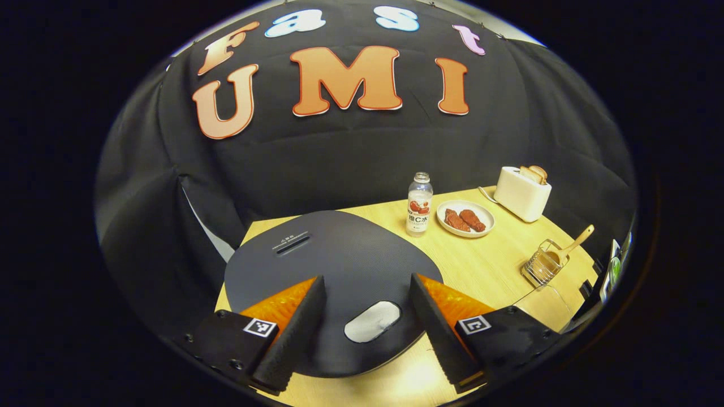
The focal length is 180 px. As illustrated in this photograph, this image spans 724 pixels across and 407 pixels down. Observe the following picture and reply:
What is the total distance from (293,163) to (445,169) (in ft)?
1.938

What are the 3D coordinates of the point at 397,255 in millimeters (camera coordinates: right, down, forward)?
(37, 60, 181)

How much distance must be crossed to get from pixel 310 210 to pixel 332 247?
0.541 meters

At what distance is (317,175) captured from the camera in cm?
62.5

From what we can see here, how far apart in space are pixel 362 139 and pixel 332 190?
23.8cm

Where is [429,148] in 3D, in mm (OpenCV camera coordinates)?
(253, -241, 620)

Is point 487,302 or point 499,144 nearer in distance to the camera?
point 487,302

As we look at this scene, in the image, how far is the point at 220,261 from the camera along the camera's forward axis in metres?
0.757

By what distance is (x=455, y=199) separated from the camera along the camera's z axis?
2.210ft

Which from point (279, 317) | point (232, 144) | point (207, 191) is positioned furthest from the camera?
point (207, 191)

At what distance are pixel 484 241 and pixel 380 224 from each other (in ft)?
1.066

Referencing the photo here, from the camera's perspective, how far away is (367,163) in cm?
62.5

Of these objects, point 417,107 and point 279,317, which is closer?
point 279,317

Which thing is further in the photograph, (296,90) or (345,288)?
(296,90)

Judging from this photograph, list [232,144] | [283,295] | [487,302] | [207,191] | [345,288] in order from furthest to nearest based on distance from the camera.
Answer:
[207,191]
[232,144]
[487,302]
[345,288]
[283,295]

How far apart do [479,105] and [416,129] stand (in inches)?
13.52

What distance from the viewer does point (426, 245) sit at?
1.455 feet

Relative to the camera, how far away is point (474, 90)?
0.487 meters

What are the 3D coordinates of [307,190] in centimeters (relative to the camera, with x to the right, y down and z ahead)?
(-20.3, -6.1, 65.5)

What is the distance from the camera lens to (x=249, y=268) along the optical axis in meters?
0.165

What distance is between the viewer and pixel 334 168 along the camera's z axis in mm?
618

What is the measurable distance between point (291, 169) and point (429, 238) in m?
0.520

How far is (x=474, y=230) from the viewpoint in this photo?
0.467m
